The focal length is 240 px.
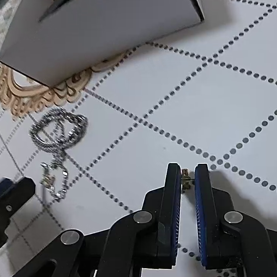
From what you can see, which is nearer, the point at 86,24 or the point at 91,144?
the point at 86,24

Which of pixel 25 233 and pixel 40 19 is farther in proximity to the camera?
pixel 25 233

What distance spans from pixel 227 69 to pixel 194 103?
31 mm

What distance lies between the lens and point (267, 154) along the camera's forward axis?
0.115 meters

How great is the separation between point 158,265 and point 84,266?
0.023m

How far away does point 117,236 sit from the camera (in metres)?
0.070

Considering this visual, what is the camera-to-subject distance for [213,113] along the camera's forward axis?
13.8 cm

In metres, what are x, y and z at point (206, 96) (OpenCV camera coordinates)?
(0.043, -0.026, 0.143)

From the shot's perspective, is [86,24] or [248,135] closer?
[248,135]

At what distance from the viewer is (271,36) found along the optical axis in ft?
0.409

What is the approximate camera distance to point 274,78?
120 millimetres

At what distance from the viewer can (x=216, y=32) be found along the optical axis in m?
0.148

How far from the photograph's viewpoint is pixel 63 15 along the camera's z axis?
14.6 cm

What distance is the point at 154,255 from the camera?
0.216 ft

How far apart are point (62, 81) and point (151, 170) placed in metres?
0.143

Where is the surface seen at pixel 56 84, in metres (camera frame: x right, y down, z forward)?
(-0.090, -0.054, 0.237)

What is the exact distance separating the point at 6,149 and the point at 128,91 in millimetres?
199
